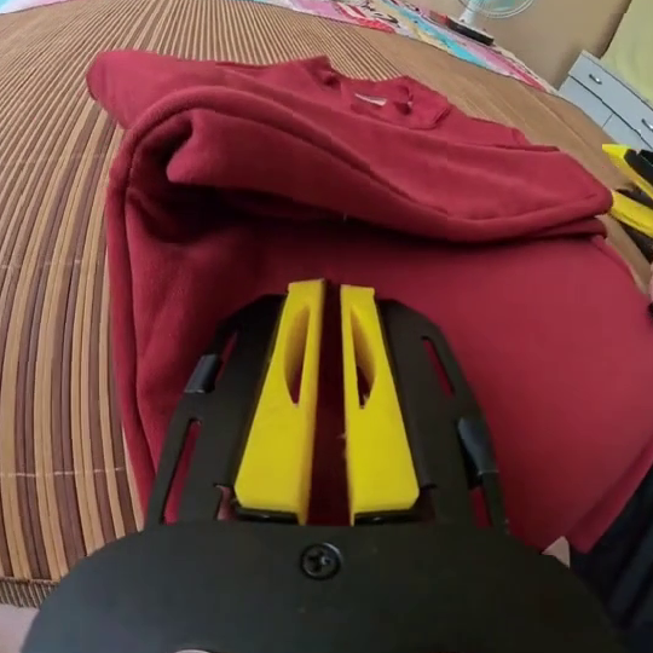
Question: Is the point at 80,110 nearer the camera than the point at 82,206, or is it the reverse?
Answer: It looks like the point at 82,206 is nearer.

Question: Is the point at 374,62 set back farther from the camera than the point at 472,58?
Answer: No

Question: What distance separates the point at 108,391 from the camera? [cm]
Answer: Roughly 14.3 centimeters from the viewpoint.

